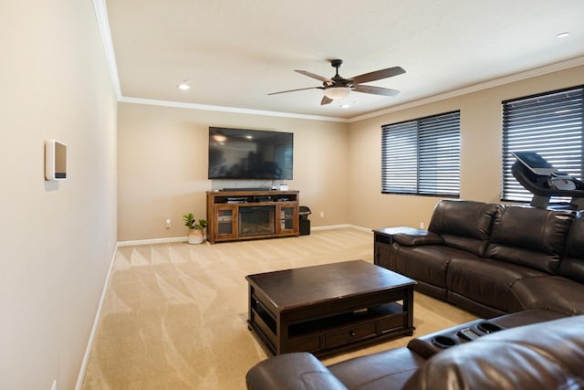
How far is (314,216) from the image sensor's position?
288 inches

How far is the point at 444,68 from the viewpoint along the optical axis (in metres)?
4.12

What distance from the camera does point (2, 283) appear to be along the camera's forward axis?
32.5 inches

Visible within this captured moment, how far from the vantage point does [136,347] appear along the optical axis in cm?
228

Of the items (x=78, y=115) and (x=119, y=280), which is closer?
(x=78, y=115)

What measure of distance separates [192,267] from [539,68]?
17.4ft

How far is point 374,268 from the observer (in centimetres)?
280

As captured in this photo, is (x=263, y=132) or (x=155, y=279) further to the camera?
(x=263, y=132)

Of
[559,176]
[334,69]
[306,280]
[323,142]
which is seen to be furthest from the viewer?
[323,142]

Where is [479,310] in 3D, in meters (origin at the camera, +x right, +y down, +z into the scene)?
(1.62, 0.99, 2.70)

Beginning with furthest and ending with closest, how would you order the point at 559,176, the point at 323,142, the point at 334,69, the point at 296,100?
the point at 323,142 > the point at 296,100 > the point at 334,69 > the point at 559,176

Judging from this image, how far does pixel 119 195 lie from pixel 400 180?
531cm

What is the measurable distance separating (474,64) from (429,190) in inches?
94.2

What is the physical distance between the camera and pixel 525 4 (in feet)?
8.47

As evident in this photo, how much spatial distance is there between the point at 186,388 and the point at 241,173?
4.81 metres

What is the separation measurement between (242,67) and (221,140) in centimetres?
233

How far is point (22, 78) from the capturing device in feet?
3.19

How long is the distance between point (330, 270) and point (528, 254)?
5.99 feet

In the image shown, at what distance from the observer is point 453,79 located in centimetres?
455

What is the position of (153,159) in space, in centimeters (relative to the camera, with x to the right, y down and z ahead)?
(-255, -66, 575)

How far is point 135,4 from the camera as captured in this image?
2.58 m

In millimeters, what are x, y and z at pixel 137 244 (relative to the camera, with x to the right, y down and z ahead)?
(-2788, 888, 5629)
